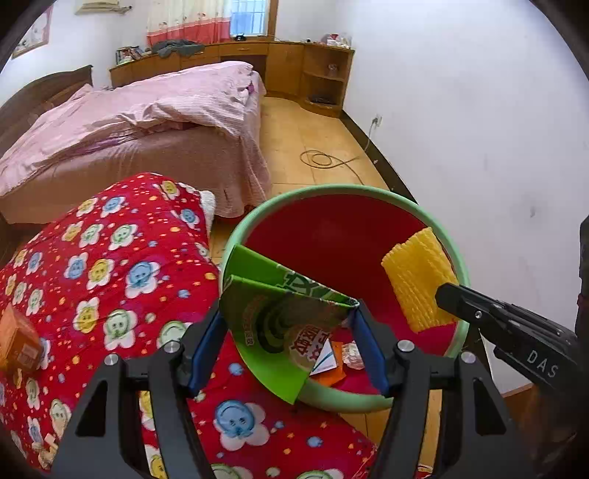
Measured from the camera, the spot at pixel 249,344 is 10.1 cm away.
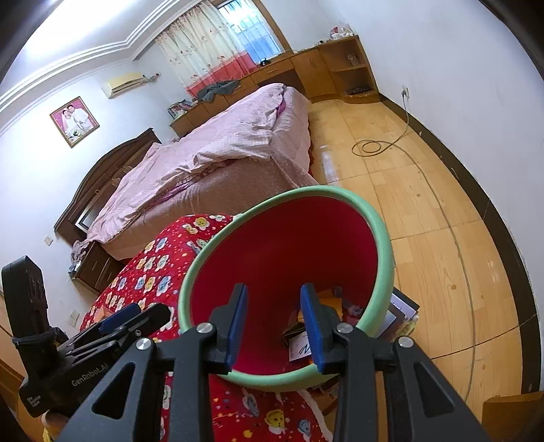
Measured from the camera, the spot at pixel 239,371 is 15.5 cm away.
